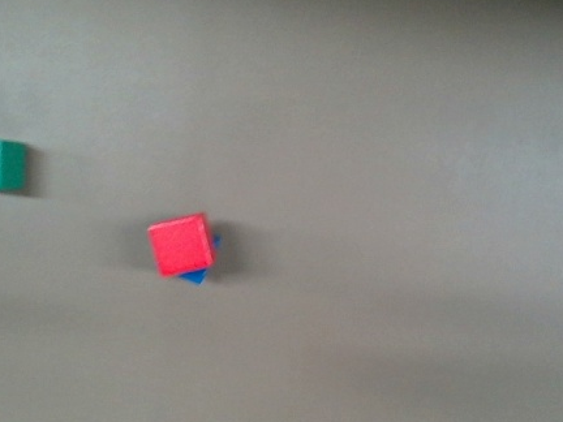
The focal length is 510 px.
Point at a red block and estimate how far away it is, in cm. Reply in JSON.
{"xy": [180, 246], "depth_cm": 47.8}
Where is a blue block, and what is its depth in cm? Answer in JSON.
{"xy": [196, 275], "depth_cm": 51.9}
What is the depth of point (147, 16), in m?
0.52
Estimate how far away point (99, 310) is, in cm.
57.5
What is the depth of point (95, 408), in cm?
59.6
